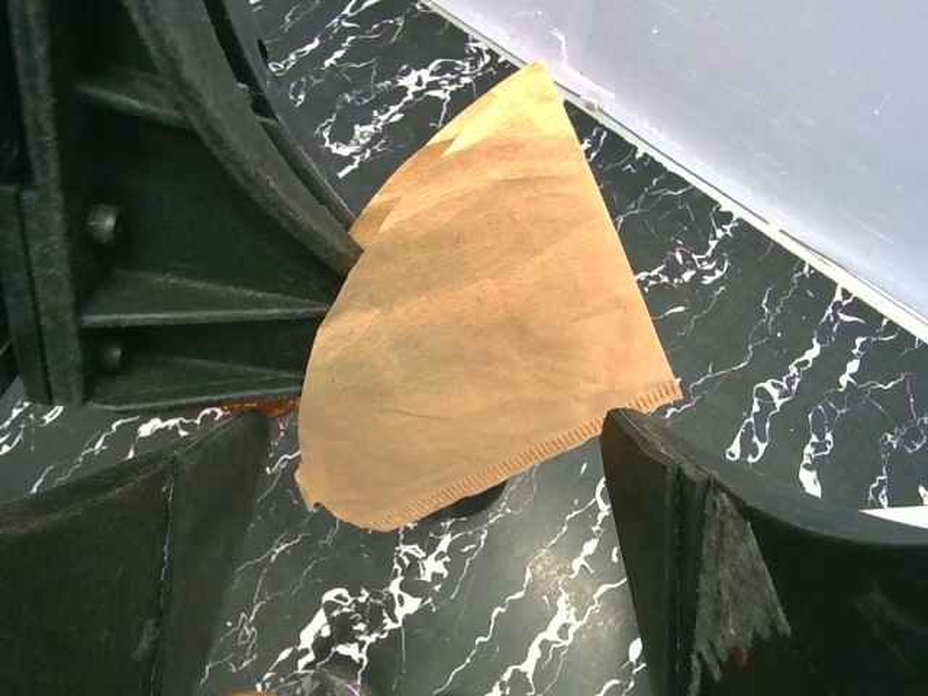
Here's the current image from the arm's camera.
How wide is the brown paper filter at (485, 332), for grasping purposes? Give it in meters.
About 0.071m.
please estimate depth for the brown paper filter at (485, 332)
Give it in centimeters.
About 12.7cm.
